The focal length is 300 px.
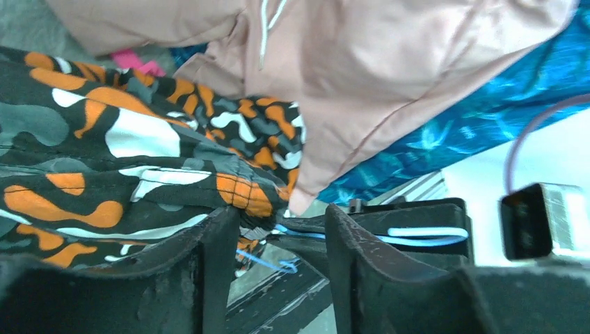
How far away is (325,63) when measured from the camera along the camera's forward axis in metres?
0.395

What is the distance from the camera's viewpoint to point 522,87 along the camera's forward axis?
33.1 centimetres

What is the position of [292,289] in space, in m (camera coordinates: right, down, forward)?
(-0.003, 0.207, 0.512)

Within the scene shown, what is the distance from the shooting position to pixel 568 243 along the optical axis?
0.498 feet

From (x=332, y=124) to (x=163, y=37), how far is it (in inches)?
10.06

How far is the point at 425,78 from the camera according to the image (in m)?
0.329

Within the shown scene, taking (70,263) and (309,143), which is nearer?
(70,263)

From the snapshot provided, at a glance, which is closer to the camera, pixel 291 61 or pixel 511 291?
pixel 511 291

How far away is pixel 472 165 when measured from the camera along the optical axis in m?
0.751

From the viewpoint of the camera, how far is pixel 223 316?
114mm

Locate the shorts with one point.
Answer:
(125, 160)

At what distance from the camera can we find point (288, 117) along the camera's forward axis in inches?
16.05

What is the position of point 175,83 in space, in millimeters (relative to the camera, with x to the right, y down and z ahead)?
(-145, -104, 367)

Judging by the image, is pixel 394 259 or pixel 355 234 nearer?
pixel 394 259

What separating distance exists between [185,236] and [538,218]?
0.186m

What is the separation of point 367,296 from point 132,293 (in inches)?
1.75

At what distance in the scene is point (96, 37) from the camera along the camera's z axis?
0.356 metres
